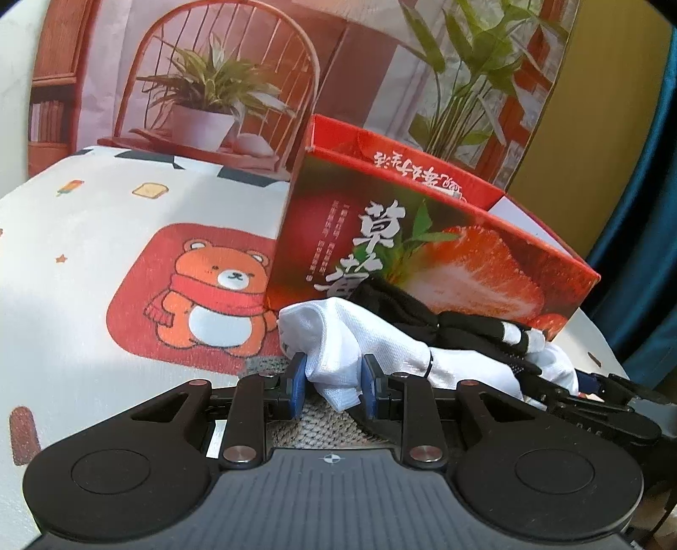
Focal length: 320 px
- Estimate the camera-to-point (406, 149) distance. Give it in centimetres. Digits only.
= 37.0
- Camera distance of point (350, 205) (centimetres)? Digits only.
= 18.9
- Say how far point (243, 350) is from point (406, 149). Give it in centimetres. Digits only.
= 31.4
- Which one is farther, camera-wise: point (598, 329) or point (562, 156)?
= point (562, 156)
